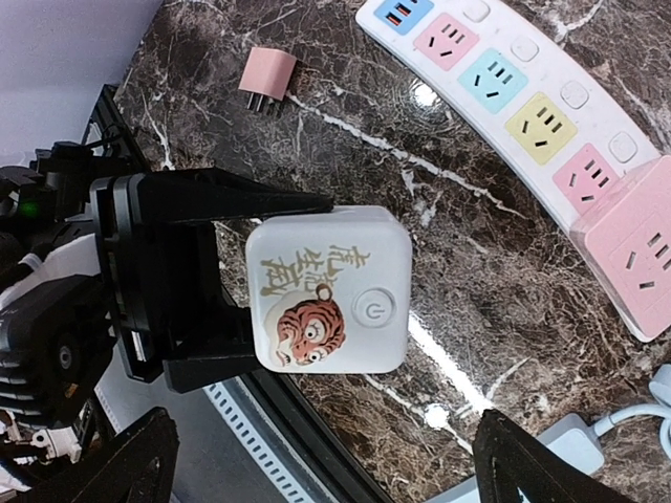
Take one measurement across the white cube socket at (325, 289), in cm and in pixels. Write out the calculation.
Actual size ~ 5.5 cm
Endpoints: (249, 289), (410, 289)
Size in the image = 410 - 249 = 161 px
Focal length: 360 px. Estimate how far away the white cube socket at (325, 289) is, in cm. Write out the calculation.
Depth = focal length * actual size / size in the image = 360 * 5.5 / 161 = 12.3 cm
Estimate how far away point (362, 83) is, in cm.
26.3
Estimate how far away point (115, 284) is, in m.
0.142
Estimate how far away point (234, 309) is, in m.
0.197
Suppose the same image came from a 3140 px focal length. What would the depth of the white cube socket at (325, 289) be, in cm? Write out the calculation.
Depth = focal length * actual size / size in the image = 3140 * 5.5 / 161 = 107.3 cm
